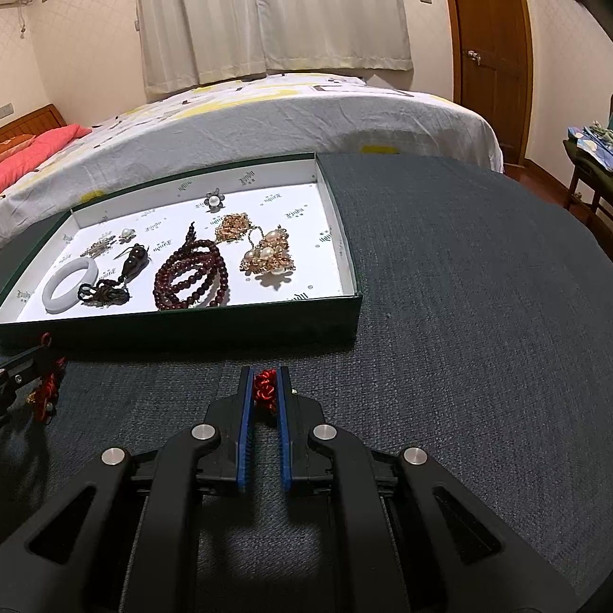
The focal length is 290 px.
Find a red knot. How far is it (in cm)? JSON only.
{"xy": [265, 388], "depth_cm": 12.6}
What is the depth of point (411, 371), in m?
0.136
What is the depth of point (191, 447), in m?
0.071
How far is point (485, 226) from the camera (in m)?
0.213
